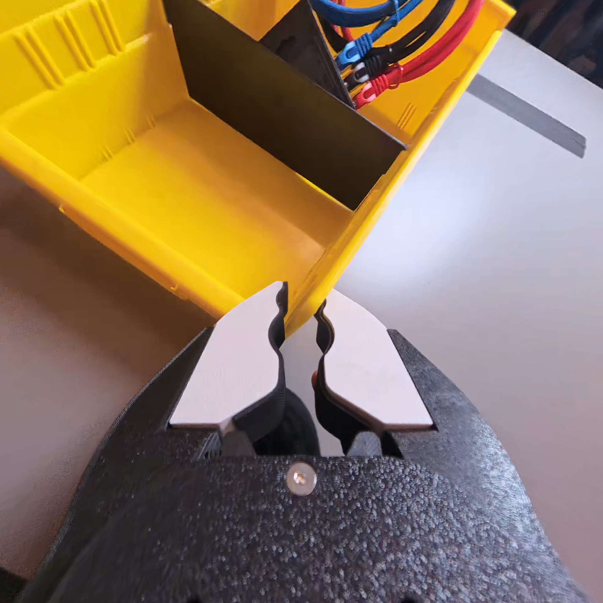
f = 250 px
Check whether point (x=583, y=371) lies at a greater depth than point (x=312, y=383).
yep
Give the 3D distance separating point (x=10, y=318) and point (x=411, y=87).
14.6 inches
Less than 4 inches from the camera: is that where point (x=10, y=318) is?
nope
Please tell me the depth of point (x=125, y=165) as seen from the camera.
8.0 inches
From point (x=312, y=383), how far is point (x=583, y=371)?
10.4 inches
